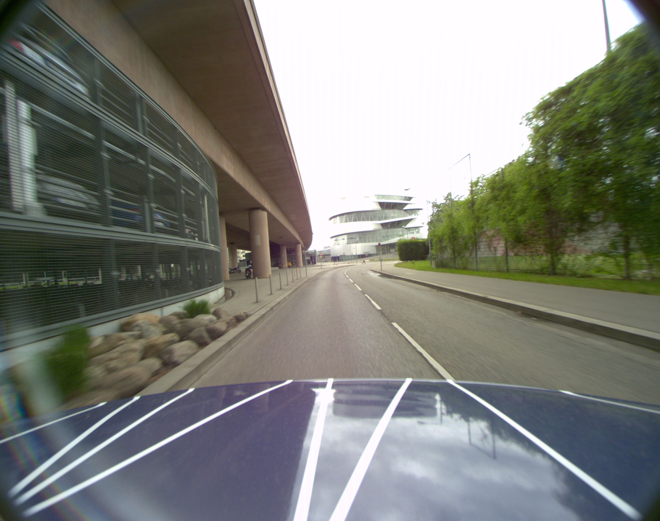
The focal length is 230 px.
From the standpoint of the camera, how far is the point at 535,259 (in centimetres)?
1148

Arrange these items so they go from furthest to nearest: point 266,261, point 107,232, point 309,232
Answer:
1. point 309,232
2. point 266,261
3. point 107,232

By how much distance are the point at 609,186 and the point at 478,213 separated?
6577 millimetres

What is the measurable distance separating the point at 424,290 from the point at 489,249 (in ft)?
20.4

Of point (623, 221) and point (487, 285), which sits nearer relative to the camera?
point (623, 221)

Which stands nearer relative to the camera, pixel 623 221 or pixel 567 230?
pixel 623 221

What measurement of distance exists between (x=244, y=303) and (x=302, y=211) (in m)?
32.7

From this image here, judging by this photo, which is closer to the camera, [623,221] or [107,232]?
[107,232]

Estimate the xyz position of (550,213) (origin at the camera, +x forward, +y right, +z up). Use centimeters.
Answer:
(1022, 968, 217)

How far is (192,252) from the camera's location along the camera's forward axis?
850 centimetres

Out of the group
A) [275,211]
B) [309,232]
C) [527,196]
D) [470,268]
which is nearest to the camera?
[527,196]

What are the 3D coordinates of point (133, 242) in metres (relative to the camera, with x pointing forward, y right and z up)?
(5.65, -4.82, 0.50)

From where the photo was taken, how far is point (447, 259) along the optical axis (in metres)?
19.3

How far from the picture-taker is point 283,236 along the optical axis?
53.4m

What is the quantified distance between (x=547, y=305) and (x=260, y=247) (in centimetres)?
2331

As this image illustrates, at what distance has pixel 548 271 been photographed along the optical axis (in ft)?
35.7

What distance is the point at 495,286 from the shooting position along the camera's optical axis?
1009 cm

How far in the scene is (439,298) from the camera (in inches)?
372

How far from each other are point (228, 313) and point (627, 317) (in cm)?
994

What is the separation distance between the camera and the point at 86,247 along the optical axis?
5091 mm

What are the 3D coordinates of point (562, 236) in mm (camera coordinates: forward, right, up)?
(9946, 9915, 1116)

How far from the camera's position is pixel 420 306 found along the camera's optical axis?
7.92 meters

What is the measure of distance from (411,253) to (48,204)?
136 feet
